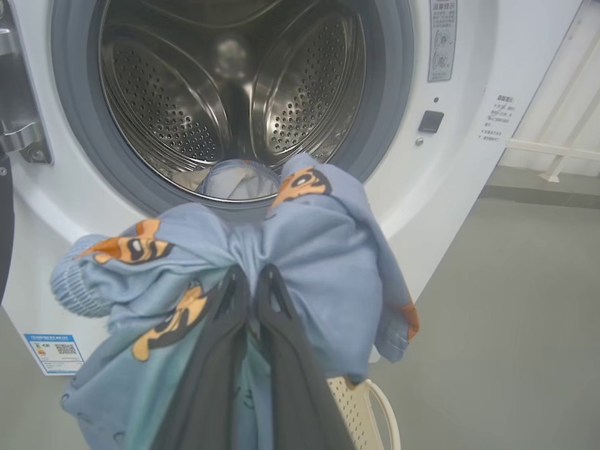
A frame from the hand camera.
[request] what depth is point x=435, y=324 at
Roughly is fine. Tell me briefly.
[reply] I'd estimate 27 inches.
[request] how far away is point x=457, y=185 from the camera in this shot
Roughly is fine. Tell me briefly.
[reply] 14 inches or so.
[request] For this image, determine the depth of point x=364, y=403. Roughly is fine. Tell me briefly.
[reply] About 17 inches.
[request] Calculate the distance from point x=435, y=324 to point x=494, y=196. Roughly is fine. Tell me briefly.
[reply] The distance is about 33 inches.
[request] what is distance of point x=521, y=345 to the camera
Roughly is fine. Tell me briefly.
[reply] About 27 inches from the camera.
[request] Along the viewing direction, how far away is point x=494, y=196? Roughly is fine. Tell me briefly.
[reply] About 51 inches from the camera.
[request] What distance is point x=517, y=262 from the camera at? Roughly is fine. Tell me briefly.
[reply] The camera is 37 inches from point x=517, y=262.
